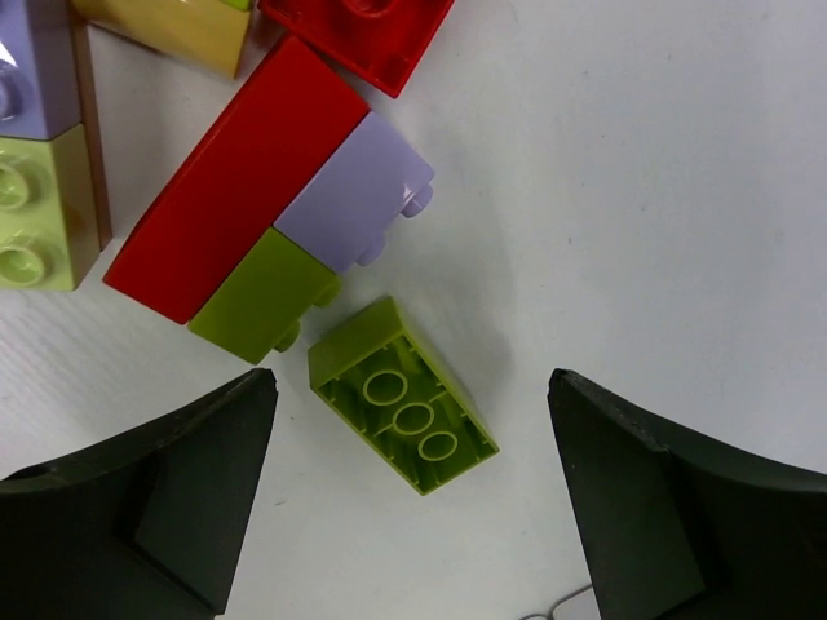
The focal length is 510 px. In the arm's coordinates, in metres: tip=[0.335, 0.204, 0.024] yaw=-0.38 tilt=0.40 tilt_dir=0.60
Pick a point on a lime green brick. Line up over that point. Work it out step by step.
Lime green brick: pixel (377, 373)
Where the gripper would land: (409, 379)
Offset right in the image ~ -0.009 m
Offset up in the image ~ 0.004 m
Image right, in the arm's axes = (cos(yaw), sin(yaw)) = (cos(-0.38), sin(-0.38)) = (0.929, -0.371)
Image up, in the arm's axes = (-sin(yaw), cos(yaw)) = (0.371, 0.929)
Move = offset right * image right + offset up * image up = -0.009 * (0.929, -0.371) + 0.004 * (0.371, 0.929) = (-0.007, 0.007) m
Target = tip + move = (0.335, 0.204) + (-0.007, 0.007) = (0.328, 0.211) m
Length of the move = sqrt((-0.007)**2 + 0.007**2) = 0.010 m
Lined up before the move (within 0.02 m)? 0.010 < 0.02, so yes
